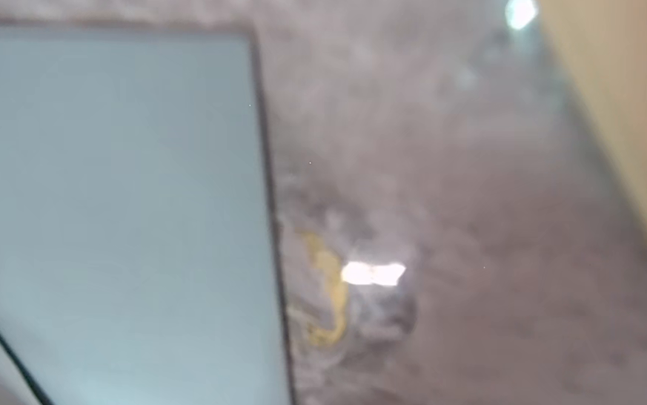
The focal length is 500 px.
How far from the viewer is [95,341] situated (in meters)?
0.080

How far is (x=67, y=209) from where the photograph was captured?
2.56 inches

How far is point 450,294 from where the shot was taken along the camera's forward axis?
0.046 meters

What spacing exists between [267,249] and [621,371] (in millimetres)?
33

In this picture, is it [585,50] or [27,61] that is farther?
[27,61]

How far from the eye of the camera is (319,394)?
0.061m

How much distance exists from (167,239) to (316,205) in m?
0.022

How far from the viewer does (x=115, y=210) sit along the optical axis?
0.061m

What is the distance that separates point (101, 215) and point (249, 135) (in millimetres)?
28

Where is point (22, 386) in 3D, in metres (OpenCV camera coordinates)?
(-0.074, 0.042, 0.109)

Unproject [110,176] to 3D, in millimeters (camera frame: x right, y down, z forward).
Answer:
(-26, -3, 58)

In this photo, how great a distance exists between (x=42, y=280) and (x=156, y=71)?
49mm

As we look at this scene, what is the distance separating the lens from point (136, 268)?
0.065 meters

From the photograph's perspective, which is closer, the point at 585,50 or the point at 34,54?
the point at 585,50

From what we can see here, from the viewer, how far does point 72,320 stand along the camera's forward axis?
0.264 ft

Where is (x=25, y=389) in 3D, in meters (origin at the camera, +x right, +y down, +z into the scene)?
(-0.073, 0.042, 0.108)

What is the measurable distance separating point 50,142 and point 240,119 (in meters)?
0.029

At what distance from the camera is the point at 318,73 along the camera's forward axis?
0.042 meters

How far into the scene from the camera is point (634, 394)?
4.3 centimetres
